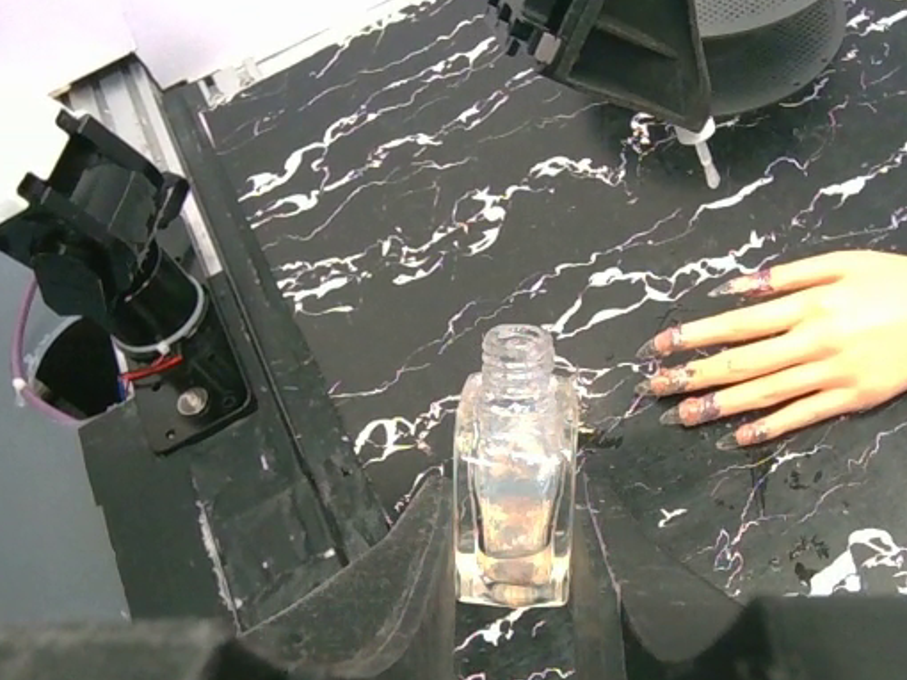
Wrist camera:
The true width of the polish bottle is 20 millimetres.
Measured along its longest side, the polish bottle is about 49 millimetres.
